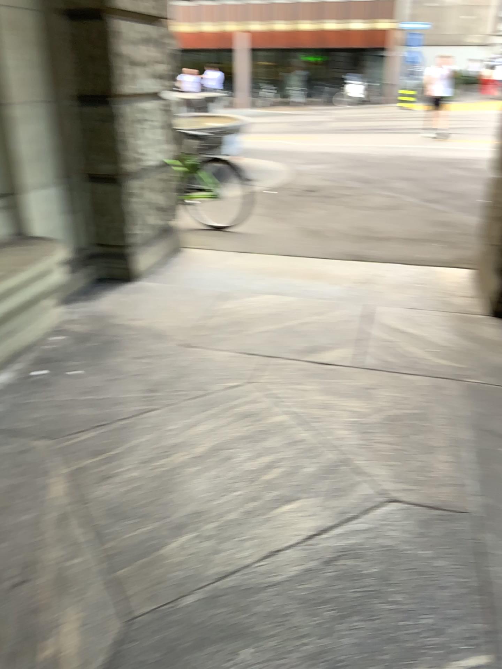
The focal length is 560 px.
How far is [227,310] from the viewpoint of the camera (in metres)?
3.66

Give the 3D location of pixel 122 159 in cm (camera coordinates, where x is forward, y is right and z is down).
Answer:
(395, -90, -118)

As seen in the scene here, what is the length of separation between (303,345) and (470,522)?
146 cm

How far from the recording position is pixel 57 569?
1.75 m

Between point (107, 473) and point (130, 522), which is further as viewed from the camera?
point (107, 473)

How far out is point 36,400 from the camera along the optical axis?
2.65 meters

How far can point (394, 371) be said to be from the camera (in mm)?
2922

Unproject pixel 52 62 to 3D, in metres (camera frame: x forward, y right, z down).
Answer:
(3.43, -1.21, -1.62)

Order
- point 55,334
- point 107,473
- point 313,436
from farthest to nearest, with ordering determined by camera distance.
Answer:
point 55,334
point 313,436
point 107,473

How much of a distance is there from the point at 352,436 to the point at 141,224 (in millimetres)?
2502

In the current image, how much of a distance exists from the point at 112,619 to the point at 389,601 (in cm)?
81

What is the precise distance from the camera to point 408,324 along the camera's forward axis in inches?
137

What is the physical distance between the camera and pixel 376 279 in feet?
13.9

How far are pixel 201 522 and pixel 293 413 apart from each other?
30.8 inches

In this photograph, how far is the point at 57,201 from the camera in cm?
366

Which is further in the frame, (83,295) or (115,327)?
(83,295)

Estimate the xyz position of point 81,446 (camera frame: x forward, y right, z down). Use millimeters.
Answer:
(2324, -701, 497)

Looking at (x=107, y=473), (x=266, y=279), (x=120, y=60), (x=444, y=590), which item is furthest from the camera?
(x=266, y=279)

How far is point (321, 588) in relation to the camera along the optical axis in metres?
1.70

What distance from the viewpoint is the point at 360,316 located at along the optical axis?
358cm

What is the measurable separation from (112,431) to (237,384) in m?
0.68

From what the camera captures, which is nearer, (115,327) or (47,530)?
(47,530)

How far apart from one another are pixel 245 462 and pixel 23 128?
2.52 m
